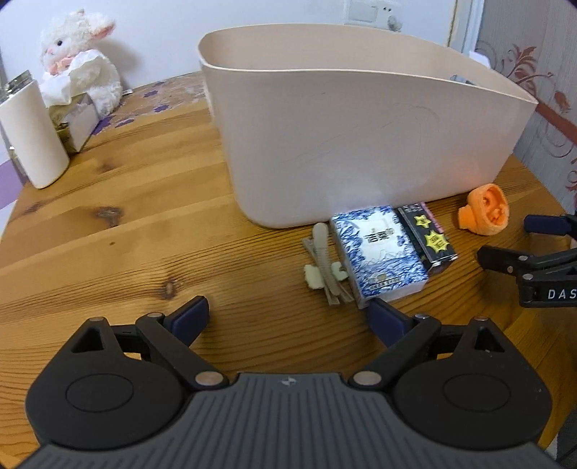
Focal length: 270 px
<question>How far away does the bench @ [126, 231] sit from the point where this was shot? I need it in centimetres. Roughly is fine. Format: JSON</question>
<answer>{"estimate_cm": 20}</answer>
<question>How far away does the spot at [450, 313] sit from the point where this was shot? I need it in centimetres. Roughly is fine. Format: JSON</question>
<answer>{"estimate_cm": 15}</answer>
<question>How far away does the spot at [265, 251] sit from the point where this was shot? I need it in centimetres. Roughly is fine. Format: JSON</question>
<answer>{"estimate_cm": 19}</answer>
<question>How far away does the spot at [147, 424] sit from the point where this was shot? I need it in centimetres. Roughly is fine. Format: JSON</question>
<answer>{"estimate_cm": 4}</answer>
<question>How far away does the spot at [145, 219] sit from the point where this was shot? I need it in centimetres. Roughly is fine. Format: JSON</question>
<answer>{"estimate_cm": 20}</answer>
<question>How far away does the spot at [178, 22] sit from the point where this was shot? I need it in centimetres. Roughly is fine. Format: JSON</question>
<answer>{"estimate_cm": 37}</answer>
<question>Estimate how far from the lens the spot at [142, 309] is. I need it in centimetres. Roughly is fine. Format: JSON</question>
<answer>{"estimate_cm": 15}</answer>
<question>How far off is the spot at [210, 279] from whoever took this picture? I need it in centimetres. Roughly is fine. Format: JSON</question>
<answer>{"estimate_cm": 17}</answer>
